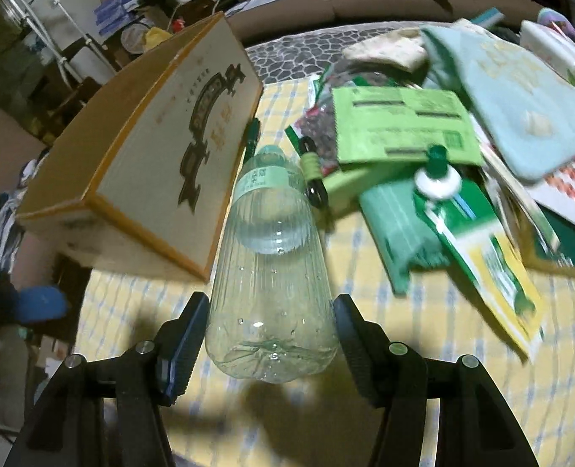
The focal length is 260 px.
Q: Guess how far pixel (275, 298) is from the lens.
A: 11.5 cm.
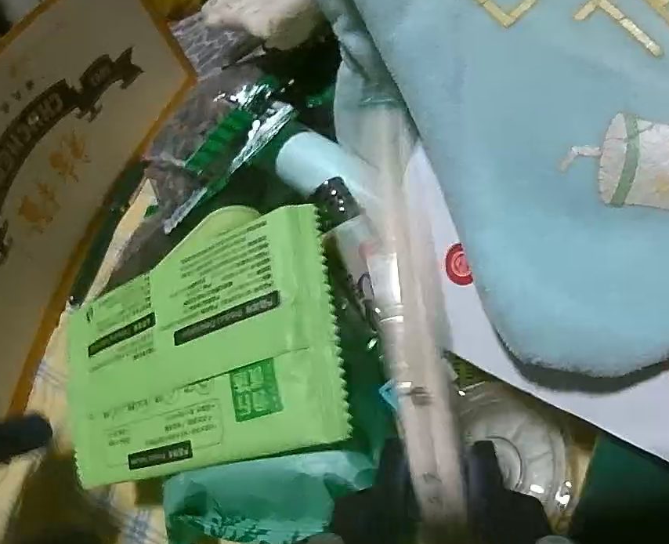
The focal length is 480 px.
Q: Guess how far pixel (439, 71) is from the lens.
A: 11.3 cm.
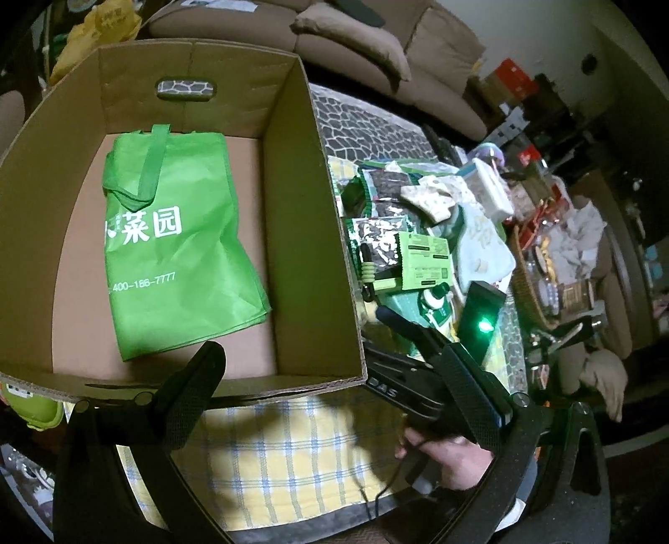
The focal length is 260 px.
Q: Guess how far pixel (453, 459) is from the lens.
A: 17.3 cm.
